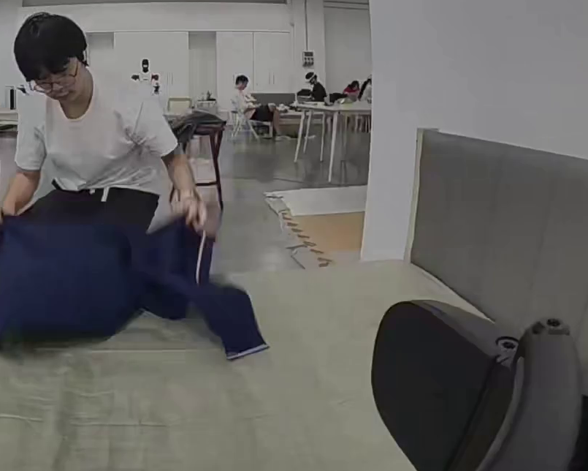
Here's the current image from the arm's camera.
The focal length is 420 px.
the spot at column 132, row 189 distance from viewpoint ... 127.6cm
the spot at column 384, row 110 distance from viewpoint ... 151.3cm
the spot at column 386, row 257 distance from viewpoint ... 159.6cm
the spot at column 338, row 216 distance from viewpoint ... 323.3cm
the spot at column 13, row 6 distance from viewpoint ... 616.6cm
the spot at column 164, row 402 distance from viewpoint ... 63.4cm
